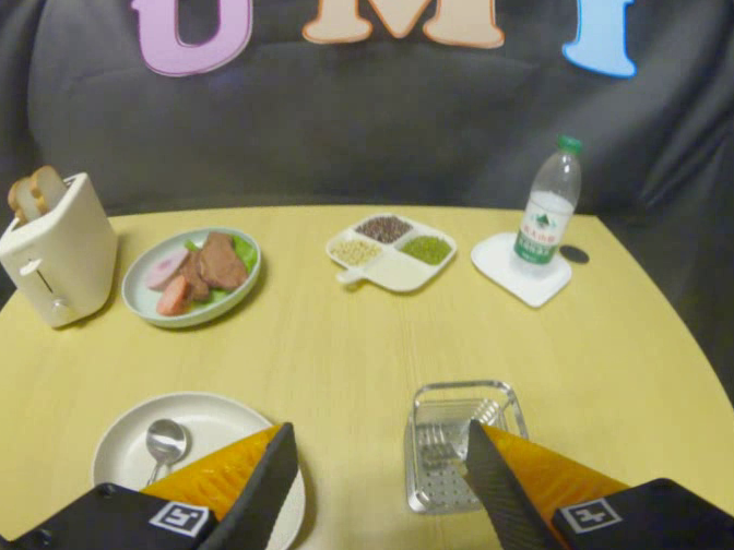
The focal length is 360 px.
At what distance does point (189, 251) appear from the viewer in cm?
50.9

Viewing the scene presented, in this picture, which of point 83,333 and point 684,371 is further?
point 83,333

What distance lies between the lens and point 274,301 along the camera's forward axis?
1.531 ft

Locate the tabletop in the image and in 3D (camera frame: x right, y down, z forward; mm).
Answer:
(340, 343), at (-32, 91, 409)

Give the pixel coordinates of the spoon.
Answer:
(163, 444)

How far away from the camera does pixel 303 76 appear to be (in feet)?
1.805

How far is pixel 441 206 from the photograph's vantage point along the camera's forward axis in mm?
689

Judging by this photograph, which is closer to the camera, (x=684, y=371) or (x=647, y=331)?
(x=684, y=371)

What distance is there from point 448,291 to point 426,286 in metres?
0.031

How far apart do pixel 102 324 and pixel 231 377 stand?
247 millimetres

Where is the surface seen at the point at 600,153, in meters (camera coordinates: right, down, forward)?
(0.478, -0.300, 0.590)

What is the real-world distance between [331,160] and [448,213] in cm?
25.4

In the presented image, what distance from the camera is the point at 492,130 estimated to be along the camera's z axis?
0.601 metres

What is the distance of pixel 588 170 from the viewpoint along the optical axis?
0.622m

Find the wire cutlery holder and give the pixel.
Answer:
(460,419)

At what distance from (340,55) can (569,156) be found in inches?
17.11

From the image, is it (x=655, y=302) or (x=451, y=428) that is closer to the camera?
(x=451, y=428)

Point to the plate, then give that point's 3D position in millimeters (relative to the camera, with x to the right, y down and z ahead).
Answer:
[198,419], at (-172, 163, 303)

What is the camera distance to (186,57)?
1.650ft

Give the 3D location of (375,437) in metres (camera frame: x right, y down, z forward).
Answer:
(0.006, 0.177, 0.310)

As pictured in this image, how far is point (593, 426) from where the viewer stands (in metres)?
0.300
